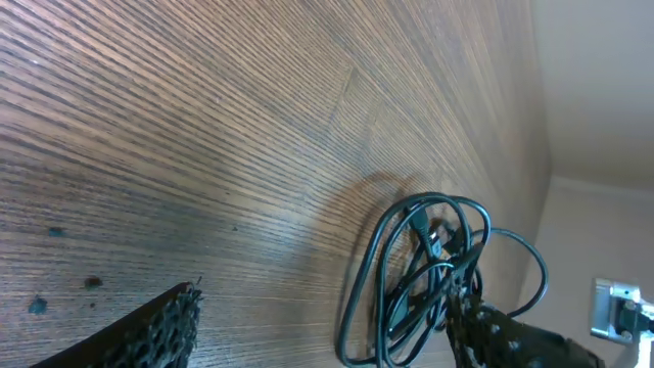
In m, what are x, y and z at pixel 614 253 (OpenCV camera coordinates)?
(0.701, 0.167, 0.802)

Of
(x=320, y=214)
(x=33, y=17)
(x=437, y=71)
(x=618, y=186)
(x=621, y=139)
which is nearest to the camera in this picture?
(x=33, y=17)

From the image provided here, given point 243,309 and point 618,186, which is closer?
point 243,309

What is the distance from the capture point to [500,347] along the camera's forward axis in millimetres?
69

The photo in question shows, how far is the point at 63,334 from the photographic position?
10.4 cm

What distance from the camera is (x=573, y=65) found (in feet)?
1.714

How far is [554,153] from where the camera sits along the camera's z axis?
0.803 metres

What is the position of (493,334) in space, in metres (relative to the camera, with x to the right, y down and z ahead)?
(0.036, 0.033, 0.072)

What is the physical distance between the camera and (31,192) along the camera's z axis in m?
0.092

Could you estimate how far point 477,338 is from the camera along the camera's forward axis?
0.260ft

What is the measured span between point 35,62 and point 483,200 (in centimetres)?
45.8

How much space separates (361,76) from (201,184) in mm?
114

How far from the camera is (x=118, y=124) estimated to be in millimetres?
105

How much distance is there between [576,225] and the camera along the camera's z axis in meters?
0.863

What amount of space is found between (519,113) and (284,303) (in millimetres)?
484

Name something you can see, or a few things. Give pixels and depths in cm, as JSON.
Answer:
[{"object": "pale wall", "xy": [592, 102], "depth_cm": 58.7}]

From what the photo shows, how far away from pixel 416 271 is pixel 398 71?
16.8cm

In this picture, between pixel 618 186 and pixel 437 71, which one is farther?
pixel 618 186
